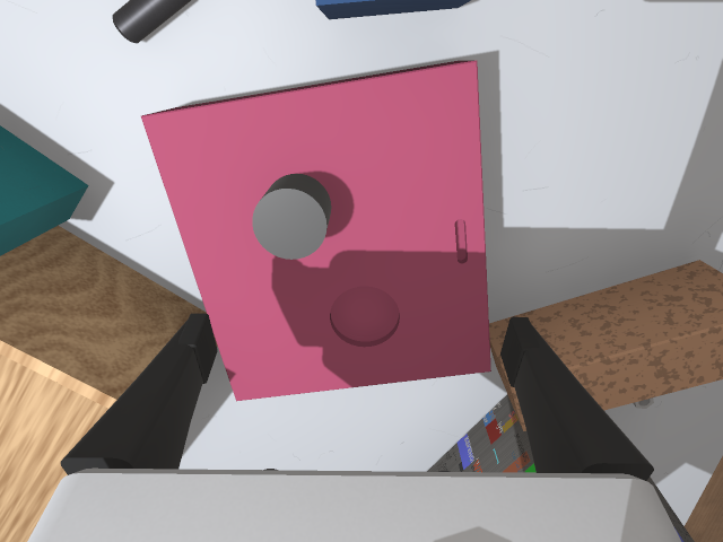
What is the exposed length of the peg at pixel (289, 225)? 0.9 inches
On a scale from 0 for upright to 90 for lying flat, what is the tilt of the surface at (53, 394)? 90 deg
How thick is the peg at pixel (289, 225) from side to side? 1.0 inches
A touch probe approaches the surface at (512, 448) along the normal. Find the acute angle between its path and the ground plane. 0 deg
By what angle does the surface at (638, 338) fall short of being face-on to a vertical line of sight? 90 deg
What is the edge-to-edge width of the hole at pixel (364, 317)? 1.2 inches
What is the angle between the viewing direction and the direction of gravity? 25 deg
